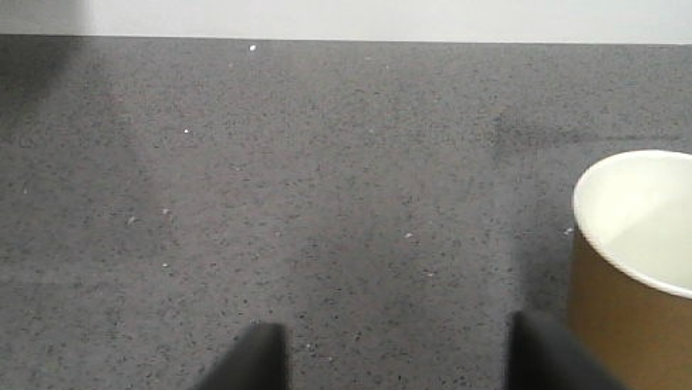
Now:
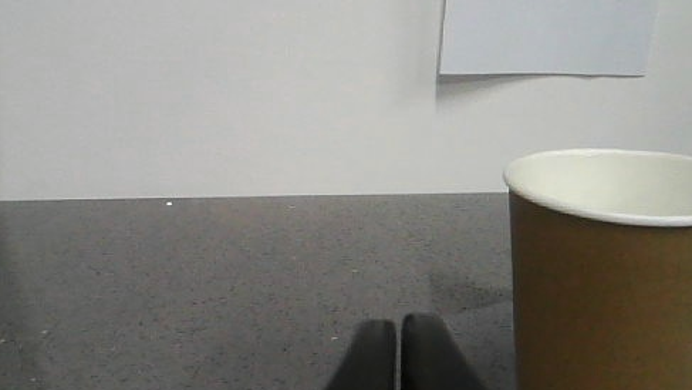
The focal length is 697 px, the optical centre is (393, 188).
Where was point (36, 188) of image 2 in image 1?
[127, 25]
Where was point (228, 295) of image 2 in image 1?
[315, 176]
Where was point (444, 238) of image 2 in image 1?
[513, 110]
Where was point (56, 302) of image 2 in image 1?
[169, 175]
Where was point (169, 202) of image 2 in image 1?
[253, 46]
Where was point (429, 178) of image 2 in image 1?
[505, 28]
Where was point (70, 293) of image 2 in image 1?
[179, 165]
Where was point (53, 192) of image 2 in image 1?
[143, 29]
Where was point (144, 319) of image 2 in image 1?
[246, 201]
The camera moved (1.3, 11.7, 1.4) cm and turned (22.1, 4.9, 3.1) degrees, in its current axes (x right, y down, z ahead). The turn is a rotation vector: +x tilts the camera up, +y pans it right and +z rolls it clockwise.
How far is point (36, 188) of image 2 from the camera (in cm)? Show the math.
In image 1: (127, 25)
Lens distortion: small
Without the rotation = (127, 25) rotated by (-22.1, -4.9, -3.1) degrees = (58, 313)
Shift in y = 313 − 188 = 125 px
Pixels from centre = 313 − 188 = 125 px
Depth = (focal length × move down − pixels from centre × move ahead) / shift = (697 × 11.7 − 125 × 1.4) / 125 = (8154.9 − 175) / 125 = 7979.9 / 125 = 63.8 cm
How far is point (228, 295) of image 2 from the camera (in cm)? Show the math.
In image 1: (315, 176)
Lens distortion: small
Without the rotation = (315, 176) rotated by (-22.1, -4.9, -3.1) degrees = (252, 466)
Shift in y = 466 − 295 = 171 px
Pixels from centre = 466 − 188 = 278 px
Depth = (focal length × move down − pixels from centre × move ahead) / shift = (697 × 11.7 − 278 × 1.4) / 171 = (8154.9 − 389.2) / 171 = 7765.7 / 171 = 45.4 cm
